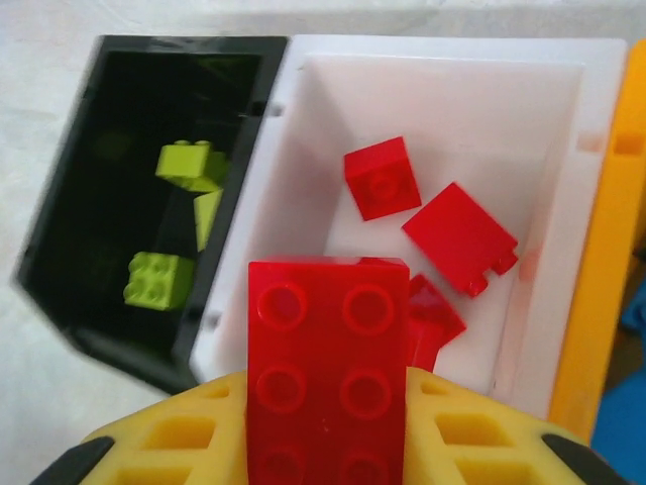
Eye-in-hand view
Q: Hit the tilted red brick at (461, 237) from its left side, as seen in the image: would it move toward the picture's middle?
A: no
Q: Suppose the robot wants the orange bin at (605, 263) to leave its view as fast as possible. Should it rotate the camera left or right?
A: left
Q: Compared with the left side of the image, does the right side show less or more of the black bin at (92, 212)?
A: less
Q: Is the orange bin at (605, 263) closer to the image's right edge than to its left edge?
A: yes
